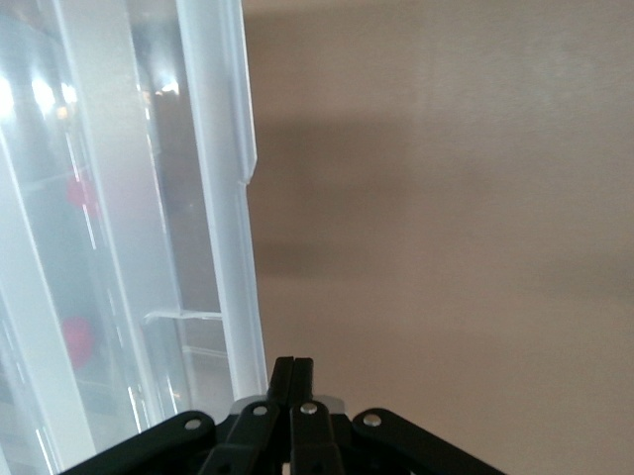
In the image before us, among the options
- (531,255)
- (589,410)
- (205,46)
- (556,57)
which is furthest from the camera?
(589,410)

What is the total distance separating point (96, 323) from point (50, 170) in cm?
10.2

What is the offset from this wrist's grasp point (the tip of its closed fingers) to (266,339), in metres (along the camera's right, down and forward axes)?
(-0.038, 0.034, 0.192)

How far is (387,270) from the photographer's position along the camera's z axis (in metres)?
0.309

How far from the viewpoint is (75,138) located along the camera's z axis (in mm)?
237

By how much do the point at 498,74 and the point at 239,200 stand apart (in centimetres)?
19.1

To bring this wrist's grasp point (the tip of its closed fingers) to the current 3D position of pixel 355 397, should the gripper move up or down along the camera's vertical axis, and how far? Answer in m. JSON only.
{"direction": "down", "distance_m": 0.087}

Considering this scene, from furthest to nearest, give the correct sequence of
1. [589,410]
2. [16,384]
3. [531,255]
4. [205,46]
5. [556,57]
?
[589,410], [531,255], [556,57], [16,384], [205,46]

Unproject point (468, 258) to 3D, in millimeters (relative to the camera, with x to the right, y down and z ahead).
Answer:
(113, 15, 292)

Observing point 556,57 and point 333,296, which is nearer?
point 556,57

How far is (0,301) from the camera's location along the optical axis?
209 mm

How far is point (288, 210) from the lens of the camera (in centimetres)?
31.2

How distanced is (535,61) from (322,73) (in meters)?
0.140

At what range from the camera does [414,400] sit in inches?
13.43

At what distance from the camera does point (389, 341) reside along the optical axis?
0.328 metres

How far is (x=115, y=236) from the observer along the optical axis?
0.254m

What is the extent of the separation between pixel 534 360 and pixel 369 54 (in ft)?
0.876

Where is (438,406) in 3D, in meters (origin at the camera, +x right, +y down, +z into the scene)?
(0.105, 0.148, 0.338)

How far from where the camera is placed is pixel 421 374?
1.088ft

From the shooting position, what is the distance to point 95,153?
0.242 meters

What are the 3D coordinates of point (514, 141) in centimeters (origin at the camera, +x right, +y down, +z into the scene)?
(13.4, -6.7, 26.1)

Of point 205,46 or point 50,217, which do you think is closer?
point 205,46

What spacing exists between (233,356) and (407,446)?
0.128 meters

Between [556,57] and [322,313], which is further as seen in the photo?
[322,313]

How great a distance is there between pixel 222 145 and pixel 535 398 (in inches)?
12.42

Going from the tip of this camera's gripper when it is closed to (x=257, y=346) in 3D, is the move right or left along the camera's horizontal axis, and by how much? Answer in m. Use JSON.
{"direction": "left", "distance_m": 0.023}

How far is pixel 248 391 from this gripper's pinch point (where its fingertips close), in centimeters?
5.8
